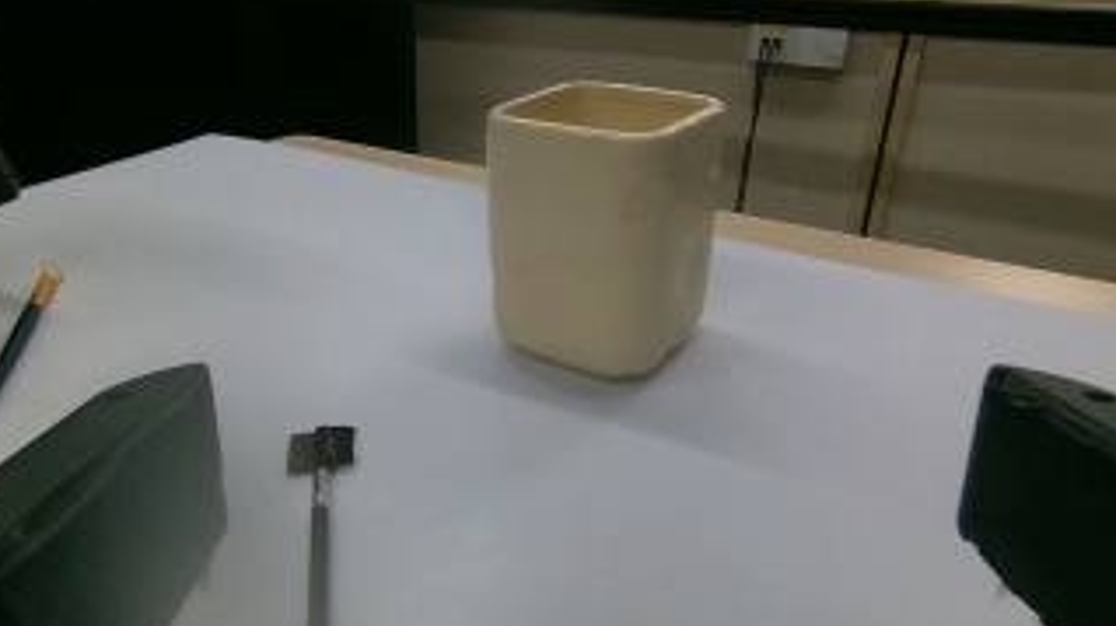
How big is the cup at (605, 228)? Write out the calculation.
Real size ≈ 13.7 cm
Edge pixels: (605, 85), (605, 375)
Apparent size = 375 - 85 = 290 px
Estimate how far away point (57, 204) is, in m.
0.548
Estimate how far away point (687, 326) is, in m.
0.353
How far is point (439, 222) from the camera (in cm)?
50.6
